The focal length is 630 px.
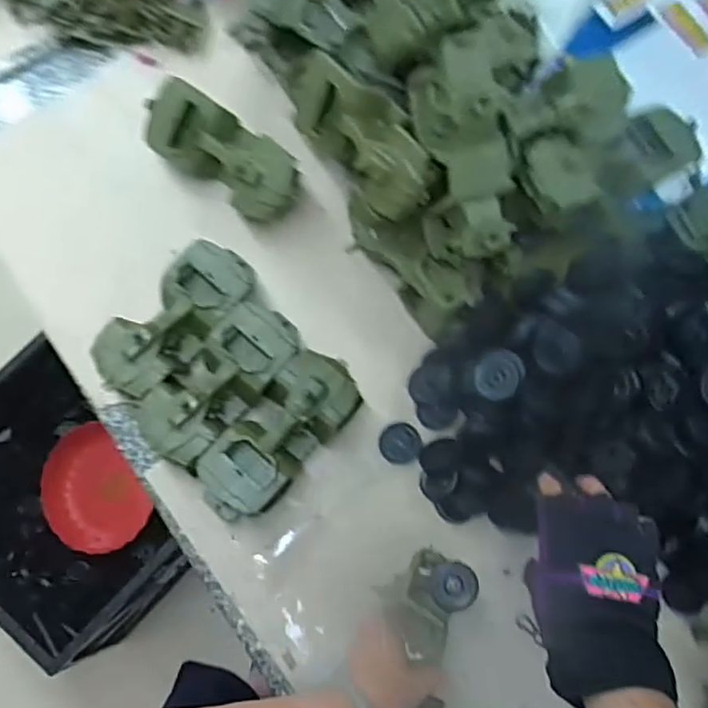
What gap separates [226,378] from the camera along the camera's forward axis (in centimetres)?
62.4

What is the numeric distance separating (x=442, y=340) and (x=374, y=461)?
0.15m

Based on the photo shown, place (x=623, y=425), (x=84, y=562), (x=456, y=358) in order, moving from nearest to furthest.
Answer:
(x=623, y=425), (x=456, y=358), (x=84, y=562)

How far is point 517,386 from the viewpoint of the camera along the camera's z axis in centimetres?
60.1

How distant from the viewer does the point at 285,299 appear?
0.78m

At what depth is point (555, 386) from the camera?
23.97 inches

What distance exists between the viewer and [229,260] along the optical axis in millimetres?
657

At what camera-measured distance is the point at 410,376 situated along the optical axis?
69.8cm

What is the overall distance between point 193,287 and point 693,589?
0.61 metres

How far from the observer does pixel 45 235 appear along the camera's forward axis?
0.75 meters

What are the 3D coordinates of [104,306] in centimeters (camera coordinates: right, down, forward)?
(-28.6, -5.1, 72.7)

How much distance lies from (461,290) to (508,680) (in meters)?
0.41

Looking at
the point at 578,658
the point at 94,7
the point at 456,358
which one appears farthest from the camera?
the point at 94,7

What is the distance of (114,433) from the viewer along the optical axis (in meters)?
0.67

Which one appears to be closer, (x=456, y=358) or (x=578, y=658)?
(x=578, y=658)

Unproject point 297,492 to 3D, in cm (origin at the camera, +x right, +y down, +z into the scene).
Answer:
(-6.1, 15.0, 65.6)

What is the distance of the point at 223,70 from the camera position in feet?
2.75

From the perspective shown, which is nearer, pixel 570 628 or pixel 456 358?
pixel 570 628

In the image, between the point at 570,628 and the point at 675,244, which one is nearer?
the point at 570,628

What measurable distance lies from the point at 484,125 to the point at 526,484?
1.120ft

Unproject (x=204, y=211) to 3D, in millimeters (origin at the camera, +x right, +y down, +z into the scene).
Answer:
(-175, -160, 760)

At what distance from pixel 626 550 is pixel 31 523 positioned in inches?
43.47

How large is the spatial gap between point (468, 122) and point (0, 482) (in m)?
1.10
